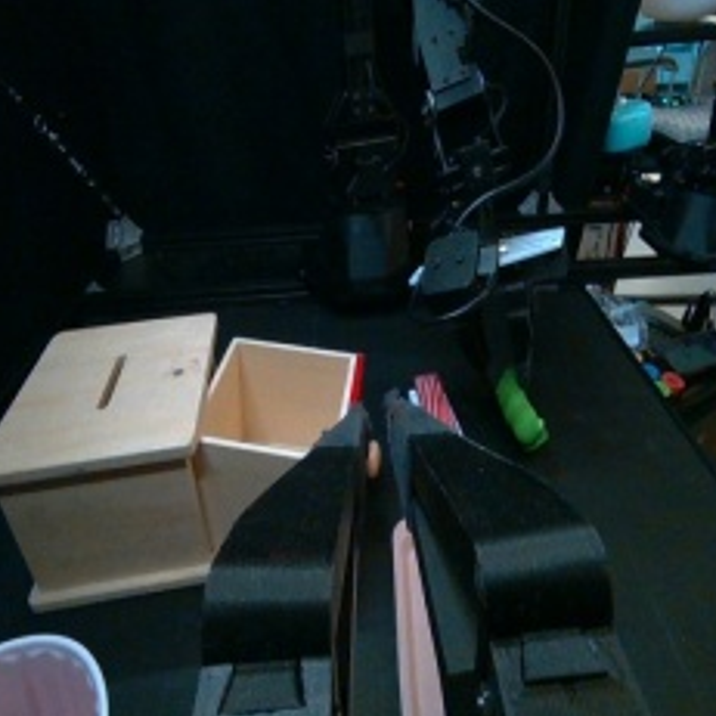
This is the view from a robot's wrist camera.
I need to know if the point at column 444, row 302 is closer than 54 centimeters to the camera.
(a) No
(b) Yes
=> (b) Yes
How distant is the point at column 333, row 274 from the point at column 444, row 302?
(a) 27 centimeters
(b) 14 centimeters
=> (a) 27 centimeters
Is the point at column 537, row 395 nearer to the camera than the point at column 20, row 512, or the other way round?
(a) the point at column 537, row 395
(b) the point at column 20, row 512
=> (b) the point at column 20, row 512
